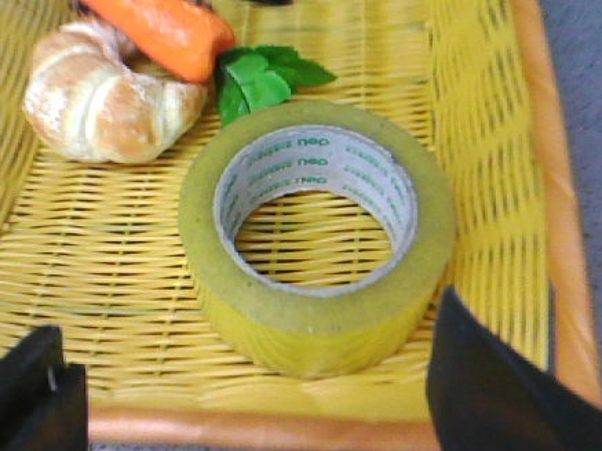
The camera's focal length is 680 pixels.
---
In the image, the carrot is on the left.
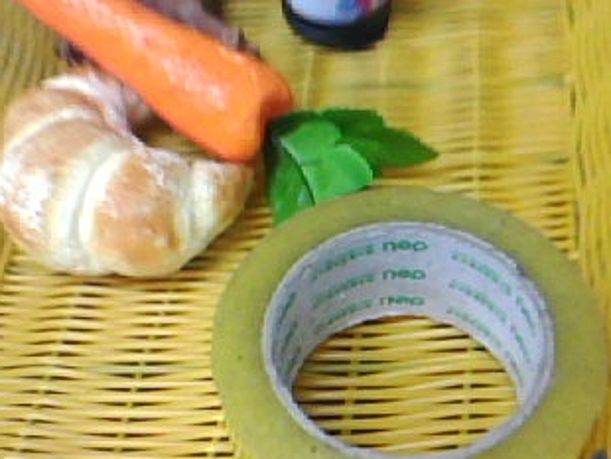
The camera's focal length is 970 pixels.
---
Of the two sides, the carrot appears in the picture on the left.
